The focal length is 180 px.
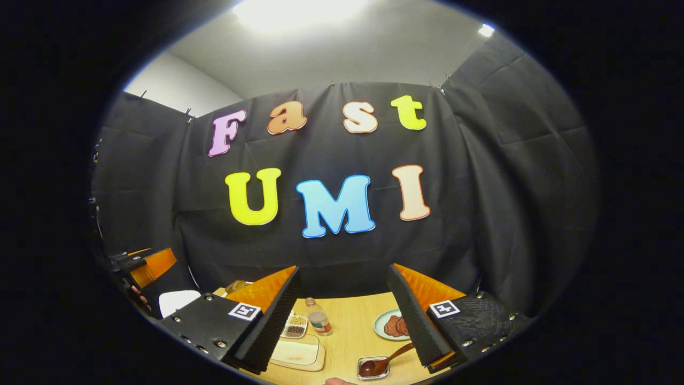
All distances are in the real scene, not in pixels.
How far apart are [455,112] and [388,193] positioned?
0.79m

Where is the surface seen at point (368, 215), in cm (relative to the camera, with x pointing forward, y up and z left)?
(79.0, -10.3, -11.6)

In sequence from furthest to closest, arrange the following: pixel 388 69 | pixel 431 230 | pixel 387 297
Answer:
pixel 388 69
pixel 431 230
pixel 387 297

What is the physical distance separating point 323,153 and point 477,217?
0.88 meters

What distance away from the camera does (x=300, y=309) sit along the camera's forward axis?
576 millimetres

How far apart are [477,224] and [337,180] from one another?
2.529ft

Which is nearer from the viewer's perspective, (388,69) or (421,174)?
(421,174)

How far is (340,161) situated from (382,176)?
0.22 m

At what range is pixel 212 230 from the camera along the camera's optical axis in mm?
736

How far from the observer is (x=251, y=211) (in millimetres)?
769

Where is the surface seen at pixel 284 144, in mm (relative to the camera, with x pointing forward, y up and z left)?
(820, 304, 309)

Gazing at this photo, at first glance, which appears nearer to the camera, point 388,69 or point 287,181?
point 287,181

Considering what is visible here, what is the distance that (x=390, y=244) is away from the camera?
2.533 feet

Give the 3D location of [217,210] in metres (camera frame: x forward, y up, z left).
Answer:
(0.754, -0.091, 0.693)

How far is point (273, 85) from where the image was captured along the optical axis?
1.63 metres

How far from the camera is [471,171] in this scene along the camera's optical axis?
0.74 m

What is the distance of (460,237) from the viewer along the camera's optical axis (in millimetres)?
723

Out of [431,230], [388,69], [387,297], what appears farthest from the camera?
[388,69]

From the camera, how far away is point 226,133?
0.79 metres

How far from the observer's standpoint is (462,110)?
2.440 feet

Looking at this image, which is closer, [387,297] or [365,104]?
[387,297]

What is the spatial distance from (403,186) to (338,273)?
57.5 centimetres

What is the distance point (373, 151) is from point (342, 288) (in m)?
0.80
